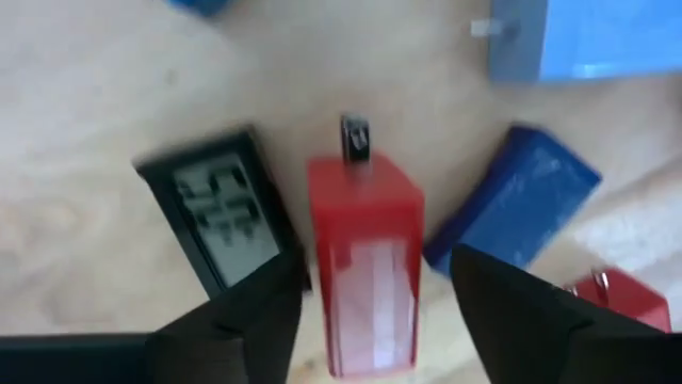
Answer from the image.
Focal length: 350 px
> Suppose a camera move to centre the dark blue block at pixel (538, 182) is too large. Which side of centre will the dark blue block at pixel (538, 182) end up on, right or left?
left
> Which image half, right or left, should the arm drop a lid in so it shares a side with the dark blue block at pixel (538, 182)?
right
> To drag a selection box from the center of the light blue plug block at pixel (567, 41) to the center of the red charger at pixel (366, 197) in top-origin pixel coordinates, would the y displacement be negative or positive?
positive
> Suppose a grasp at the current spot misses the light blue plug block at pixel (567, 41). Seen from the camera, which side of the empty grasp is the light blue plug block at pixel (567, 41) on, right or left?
right
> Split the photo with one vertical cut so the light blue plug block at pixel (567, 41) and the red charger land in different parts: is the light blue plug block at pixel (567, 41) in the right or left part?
right
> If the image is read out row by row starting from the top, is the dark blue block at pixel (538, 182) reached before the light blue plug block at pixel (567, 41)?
no
